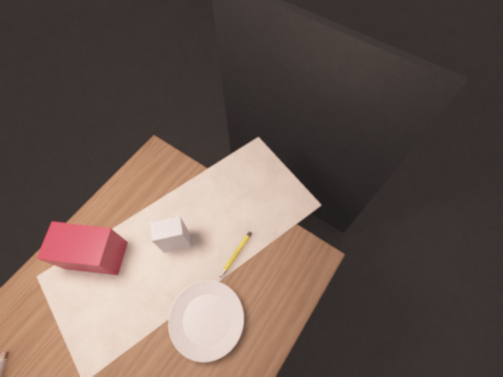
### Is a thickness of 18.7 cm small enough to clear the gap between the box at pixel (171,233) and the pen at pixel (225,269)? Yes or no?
No.

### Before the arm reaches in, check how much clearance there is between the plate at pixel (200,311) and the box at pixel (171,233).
8.5 cm.

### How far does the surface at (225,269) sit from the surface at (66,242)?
32.9 cm.

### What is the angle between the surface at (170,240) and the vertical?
1 deg.

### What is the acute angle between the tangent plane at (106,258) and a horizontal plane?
90 deg.

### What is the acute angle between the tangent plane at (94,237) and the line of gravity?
90 deg.

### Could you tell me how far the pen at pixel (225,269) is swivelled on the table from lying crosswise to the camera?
57 deg.

